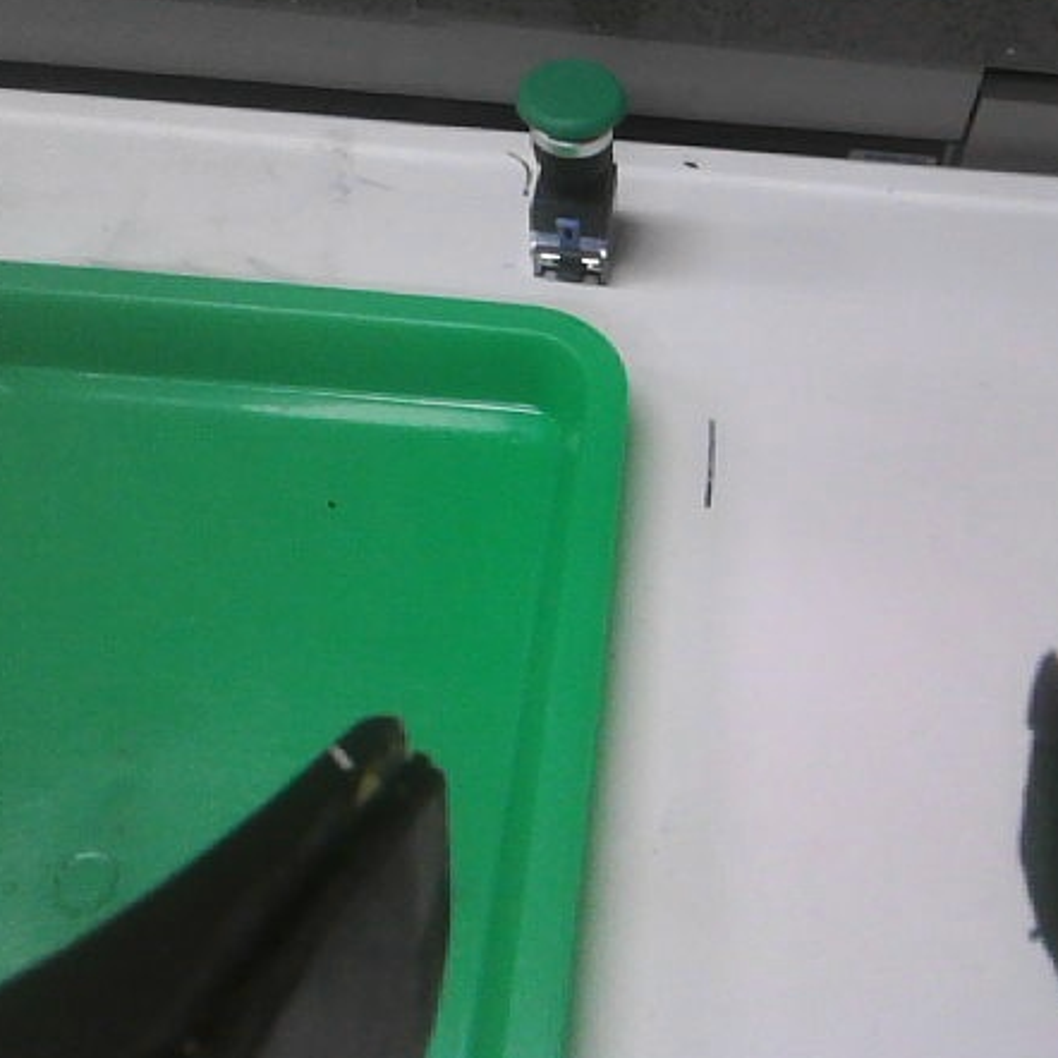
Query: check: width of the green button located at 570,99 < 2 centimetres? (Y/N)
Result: N.
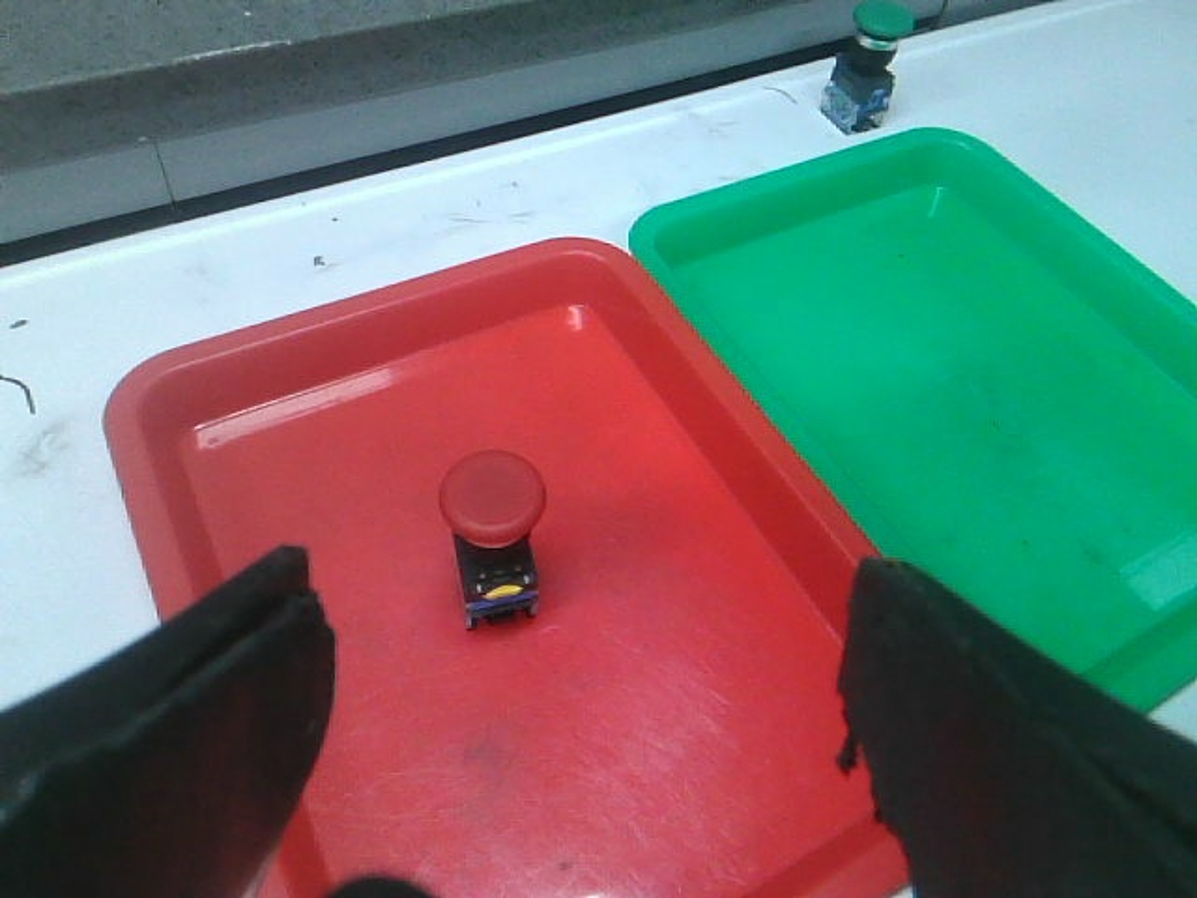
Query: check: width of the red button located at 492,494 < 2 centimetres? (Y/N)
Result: N.
